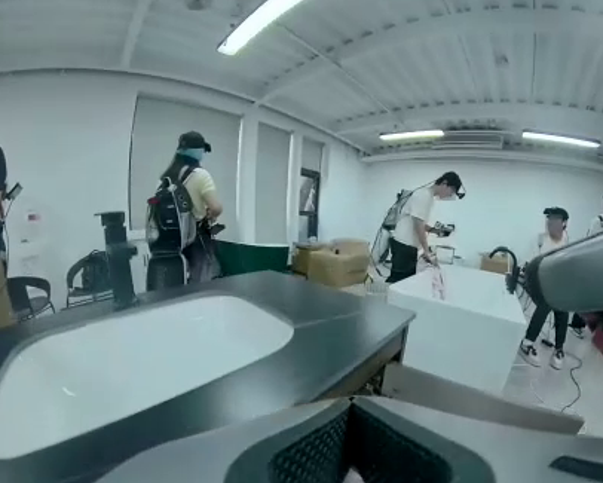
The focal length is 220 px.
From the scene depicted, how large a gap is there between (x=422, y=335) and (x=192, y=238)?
1.497 meters

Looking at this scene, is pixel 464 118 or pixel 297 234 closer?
pixel 464 118

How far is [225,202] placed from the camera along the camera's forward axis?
353.8 centimetres

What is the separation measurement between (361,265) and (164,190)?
108.32 inches

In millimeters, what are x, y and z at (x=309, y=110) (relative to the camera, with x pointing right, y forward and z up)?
(82, 4035, 2421)

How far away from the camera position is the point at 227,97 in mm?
3270

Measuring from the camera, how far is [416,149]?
181.87 inches

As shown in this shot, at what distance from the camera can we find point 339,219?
17.190 ft

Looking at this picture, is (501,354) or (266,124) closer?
(501,354)

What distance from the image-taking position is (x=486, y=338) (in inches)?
30.32

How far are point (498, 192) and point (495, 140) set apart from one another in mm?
1075

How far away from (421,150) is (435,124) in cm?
88.0

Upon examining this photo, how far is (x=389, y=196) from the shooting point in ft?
17.184

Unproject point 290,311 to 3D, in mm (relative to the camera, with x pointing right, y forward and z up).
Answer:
(-23, 405, -128)

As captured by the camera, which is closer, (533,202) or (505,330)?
(505,330)

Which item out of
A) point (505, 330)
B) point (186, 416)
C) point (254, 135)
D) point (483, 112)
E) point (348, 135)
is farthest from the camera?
point (348, 135)

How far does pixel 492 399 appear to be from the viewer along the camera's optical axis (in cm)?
21.6

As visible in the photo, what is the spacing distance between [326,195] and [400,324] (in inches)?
186.21

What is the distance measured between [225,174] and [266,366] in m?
3.663

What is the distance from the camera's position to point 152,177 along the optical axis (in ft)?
9.056

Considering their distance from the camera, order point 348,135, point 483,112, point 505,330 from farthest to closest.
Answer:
point 348,135 > point 483,112 > point 505,330

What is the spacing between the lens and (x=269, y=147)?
3977 mm

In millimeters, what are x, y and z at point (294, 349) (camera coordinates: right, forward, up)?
(-12, 267, -138)
